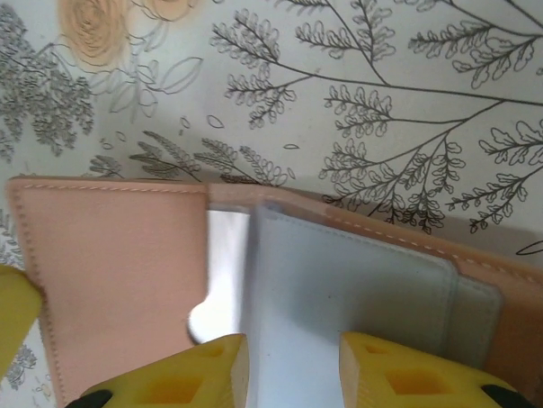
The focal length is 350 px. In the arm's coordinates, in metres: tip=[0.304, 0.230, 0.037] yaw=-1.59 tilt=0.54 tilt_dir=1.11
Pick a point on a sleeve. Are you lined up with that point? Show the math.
Sleeve: pixel (360, 280)
Spot straight below the gripper: (314, 328)
Error right in the image ≈ 0.015 m
Error up in the image ≈ 0.017 m
Image right, in the arm's axes = (cos(yaw), sin(yaw)) = (cos(-1.59), sin(-1.59)) = (-0.019, -1.000)
Image up, in the arm's axes = (-sin(yaw), cos(yaw)) = (1.000, -0.019)
Move = error right × image right + error up × image up = 0.015 × (-0.019, -1.000) + 0.017 × (1.000, -0.019) = (0.017, -0.015) m
Target = tip + move = (0.304, 0.230) + (0.017, -0.015) = (0.321, 0.215) m
Distance to move = √(0.017² + (-0.015)²) = 0.023 m
Lined up (within 0.02 m)? 0.023 ≥ 0.02, so no
